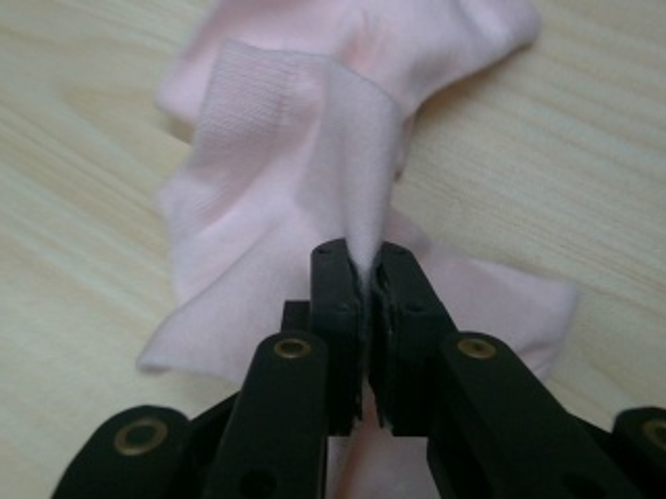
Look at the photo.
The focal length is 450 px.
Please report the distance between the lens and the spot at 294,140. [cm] roughly 12.6 centimetres
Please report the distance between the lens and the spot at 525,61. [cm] roughly 14.4 centimetres
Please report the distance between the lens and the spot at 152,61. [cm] roughly 15.3 centimetres
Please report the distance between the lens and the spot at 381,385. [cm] roughly 8.1 centimetres
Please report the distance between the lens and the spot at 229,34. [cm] roughly 14.8 centimetres
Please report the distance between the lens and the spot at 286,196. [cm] roughly 12.6 centimetres
